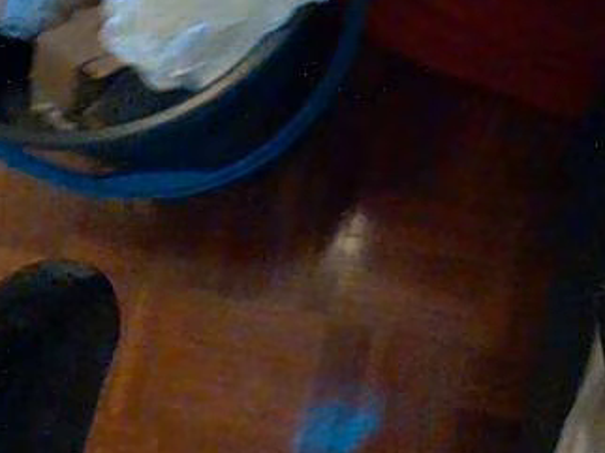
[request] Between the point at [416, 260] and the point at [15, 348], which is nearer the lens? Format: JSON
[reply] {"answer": "point at [15, 348]"}
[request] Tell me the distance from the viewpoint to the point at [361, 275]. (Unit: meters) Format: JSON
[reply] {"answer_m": 0.662}
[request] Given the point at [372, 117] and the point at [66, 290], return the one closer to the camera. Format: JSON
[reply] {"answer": "point at [66, 290]"}
